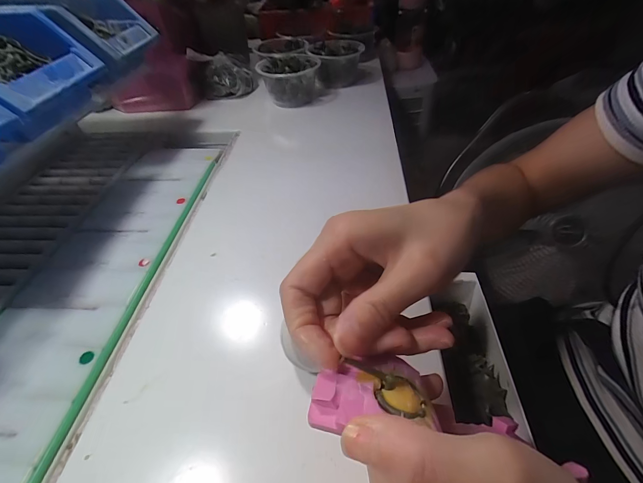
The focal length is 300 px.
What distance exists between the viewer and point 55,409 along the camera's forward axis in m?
0.209

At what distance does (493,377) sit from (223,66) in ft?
2.148

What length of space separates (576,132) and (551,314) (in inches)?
7.80

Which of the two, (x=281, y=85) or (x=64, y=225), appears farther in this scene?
(x=281, y=85)

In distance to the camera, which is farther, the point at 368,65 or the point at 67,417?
the point at 368,65

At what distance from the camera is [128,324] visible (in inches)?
10.23

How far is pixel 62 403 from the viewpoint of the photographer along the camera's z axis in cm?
21.1

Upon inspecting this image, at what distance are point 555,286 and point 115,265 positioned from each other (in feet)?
3.345

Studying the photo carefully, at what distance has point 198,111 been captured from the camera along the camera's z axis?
0.563m

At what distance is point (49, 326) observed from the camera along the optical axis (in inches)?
9.88

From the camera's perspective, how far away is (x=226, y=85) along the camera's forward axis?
57.3 cm

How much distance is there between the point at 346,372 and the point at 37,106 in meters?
0.317

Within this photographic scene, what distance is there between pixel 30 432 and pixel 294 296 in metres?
0.217

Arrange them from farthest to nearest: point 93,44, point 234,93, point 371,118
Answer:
point 371,118 > point 234,93 > point 93,44

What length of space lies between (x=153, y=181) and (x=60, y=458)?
0.982ft

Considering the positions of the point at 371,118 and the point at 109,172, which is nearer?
the point at 109,172

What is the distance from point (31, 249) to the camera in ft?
1.088

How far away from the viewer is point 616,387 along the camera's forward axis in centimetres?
26.0

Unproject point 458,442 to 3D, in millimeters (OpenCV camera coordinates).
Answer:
(48, 69, 103)

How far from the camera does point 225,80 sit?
0.572 m

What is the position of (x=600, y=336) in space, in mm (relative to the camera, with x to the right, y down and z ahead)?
(269, 91, 286)

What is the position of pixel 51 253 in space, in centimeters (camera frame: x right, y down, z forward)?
(-29.7, 1.3, 32.6)

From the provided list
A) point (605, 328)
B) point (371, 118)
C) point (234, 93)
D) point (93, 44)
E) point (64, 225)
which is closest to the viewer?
point (605, 328)
